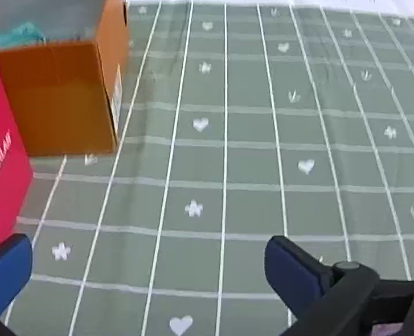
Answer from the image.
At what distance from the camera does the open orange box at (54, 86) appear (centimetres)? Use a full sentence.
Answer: Relative to the camera, the open orange box at (54, 86) sits at a depth of 30.2cm.
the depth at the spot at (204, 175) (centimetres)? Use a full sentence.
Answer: The estimated depth of the spot at (204, 175) from the camera is 34.7cm.
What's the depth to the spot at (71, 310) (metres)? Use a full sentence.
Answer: The spot at (71, 310) sits 0.261m from the camera.
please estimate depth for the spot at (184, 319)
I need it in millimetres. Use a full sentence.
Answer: The spot at (184, 319) lies at roughly 261mm from the camera.
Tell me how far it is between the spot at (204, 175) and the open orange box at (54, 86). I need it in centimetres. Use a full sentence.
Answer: Taking depth into account, the spot at (204, 175) and the open orange box at (54, 86) are 13.7cm apart.
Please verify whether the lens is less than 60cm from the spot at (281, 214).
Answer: Yes.
